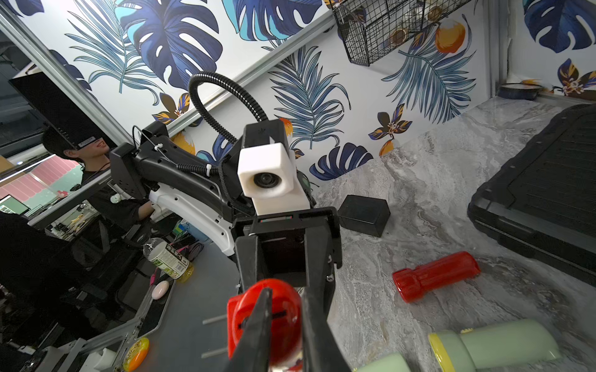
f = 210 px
Query: How should I move, left or right, to get my gripper in line with the small black box located at (365, 212)?
Result: right
Query: In gripper-forward terms, how far away is the small black box located at (365, 212) from the tips?
Result: 335mm
